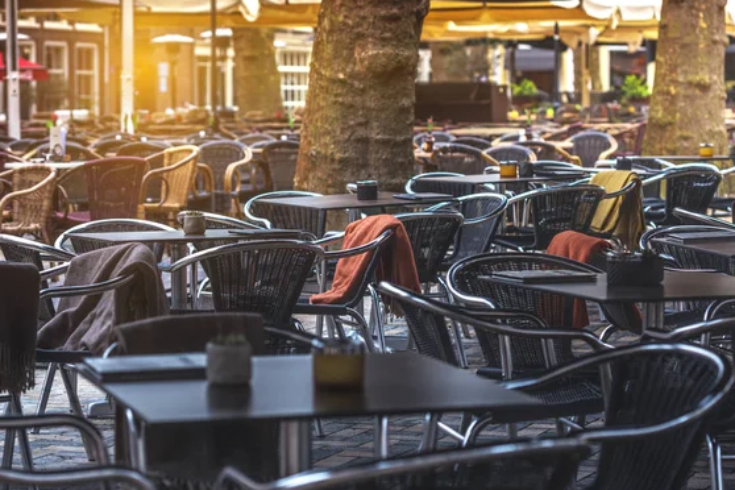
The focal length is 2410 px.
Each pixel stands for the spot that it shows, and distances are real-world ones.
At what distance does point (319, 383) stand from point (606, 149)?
1815 centimetres

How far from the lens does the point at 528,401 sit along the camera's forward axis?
166 inches

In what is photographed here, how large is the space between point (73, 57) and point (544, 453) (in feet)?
186

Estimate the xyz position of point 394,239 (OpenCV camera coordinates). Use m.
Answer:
(0.10, -0.02, 8.70)

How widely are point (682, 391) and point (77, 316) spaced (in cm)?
284

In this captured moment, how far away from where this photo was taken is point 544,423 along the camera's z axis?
339 inches

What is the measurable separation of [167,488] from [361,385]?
0.61 m

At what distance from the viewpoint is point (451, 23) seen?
3132cm

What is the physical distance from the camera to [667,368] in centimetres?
500

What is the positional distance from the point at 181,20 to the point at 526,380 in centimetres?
2547

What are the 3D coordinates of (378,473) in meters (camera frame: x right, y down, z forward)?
(0.02, 0.33, 3.50)

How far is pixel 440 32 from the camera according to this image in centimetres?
3401

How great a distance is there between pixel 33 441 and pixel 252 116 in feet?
80.9

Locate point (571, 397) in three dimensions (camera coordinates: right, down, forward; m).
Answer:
(0.54, 0.40, 6.33)

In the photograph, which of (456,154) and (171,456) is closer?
(171,456)

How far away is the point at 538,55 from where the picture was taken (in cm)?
7103

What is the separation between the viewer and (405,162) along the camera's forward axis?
44.7 feet

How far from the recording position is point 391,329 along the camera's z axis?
477 inches

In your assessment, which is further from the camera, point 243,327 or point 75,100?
point 75,100

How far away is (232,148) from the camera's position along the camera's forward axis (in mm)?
19400

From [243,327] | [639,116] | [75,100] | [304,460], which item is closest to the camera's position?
[304,460]

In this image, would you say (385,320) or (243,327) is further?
(385,320)

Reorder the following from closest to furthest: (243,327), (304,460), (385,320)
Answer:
(304,460) → (243,327) → (385,320)
